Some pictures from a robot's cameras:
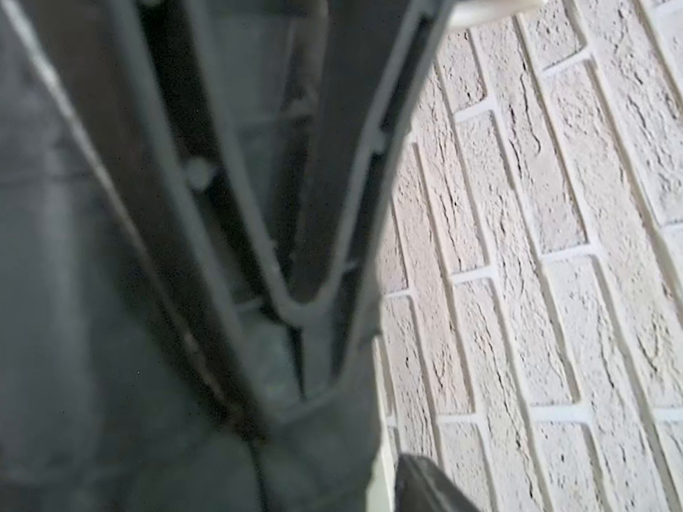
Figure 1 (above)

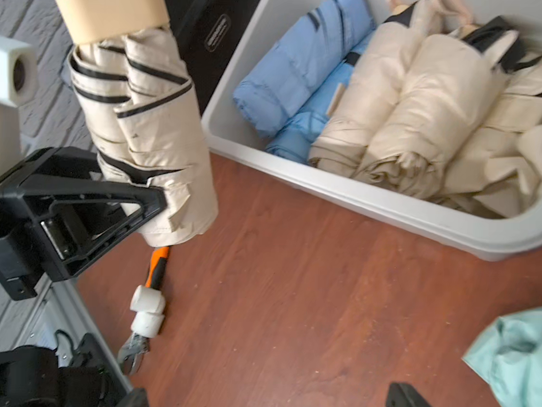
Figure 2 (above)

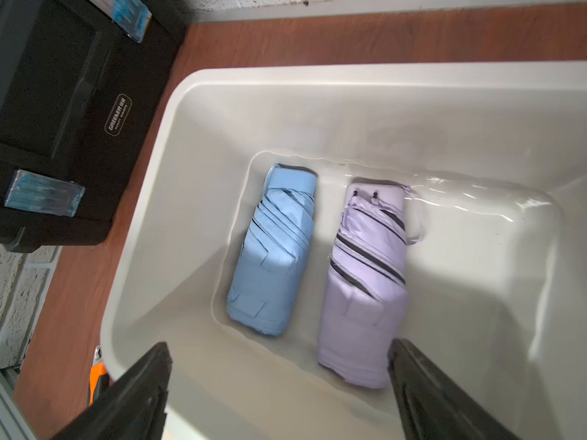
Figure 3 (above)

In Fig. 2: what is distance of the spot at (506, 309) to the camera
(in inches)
10.1 inches
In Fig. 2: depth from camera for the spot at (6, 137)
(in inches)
8.8 inches
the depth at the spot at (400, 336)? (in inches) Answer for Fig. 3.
9.2 inches
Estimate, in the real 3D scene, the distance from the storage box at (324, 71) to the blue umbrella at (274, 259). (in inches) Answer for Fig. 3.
6.3 inches
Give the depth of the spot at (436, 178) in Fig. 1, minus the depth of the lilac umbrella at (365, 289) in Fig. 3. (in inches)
13.9 inches
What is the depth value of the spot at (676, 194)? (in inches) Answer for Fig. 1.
17.4 inches
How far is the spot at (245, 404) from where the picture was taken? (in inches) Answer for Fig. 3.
6.4 inches
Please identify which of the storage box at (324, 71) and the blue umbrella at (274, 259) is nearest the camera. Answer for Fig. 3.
The storage box
